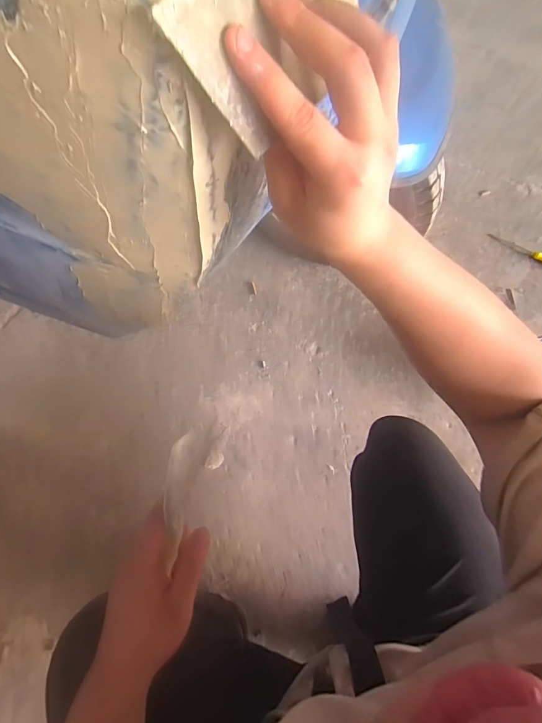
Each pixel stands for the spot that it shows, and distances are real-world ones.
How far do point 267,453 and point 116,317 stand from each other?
1.943ft

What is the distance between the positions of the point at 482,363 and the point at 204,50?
292 mm

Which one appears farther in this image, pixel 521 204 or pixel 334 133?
pixel 521 204

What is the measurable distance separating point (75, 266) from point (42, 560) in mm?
832

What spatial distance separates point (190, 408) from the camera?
3.270ft

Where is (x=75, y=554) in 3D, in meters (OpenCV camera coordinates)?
(-0.446, 0.429, 0.900)

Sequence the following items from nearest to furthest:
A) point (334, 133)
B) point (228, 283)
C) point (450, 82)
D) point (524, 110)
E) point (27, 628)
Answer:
1. point (334, 133)
2. point (450, 82)
3. point (27, 628)
4. point (228, 283)
5. point (524, 110)

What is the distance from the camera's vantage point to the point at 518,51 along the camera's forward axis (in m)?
1.488

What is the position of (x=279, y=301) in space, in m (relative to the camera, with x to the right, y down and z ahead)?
(0.024, -0.185, 1.101)

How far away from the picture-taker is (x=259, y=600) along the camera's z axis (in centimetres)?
86.8

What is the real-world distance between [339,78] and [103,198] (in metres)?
0.168

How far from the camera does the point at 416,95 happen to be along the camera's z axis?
553 mm

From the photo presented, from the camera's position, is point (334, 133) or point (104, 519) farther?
point (104, 519)

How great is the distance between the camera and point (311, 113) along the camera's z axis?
17.5cm

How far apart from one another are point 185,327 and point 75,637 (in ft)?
2.450

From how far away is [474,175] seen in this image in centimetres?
126.8

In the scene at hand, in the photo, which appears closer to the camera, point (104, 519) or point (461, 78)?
point (104, 519)

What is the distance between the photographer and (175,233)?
0.272m

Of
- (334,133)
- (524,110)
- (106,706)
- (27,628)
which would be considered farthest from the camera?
(524,110)

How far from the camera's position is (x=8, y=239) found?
0.340 meters

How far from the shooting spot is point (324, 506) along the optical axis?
92.5 cm

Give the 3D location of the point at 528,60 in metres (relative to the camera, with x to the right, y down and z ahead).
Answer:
(1.090, -1.279, 1.460)

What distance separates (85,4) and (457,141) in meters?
1.610
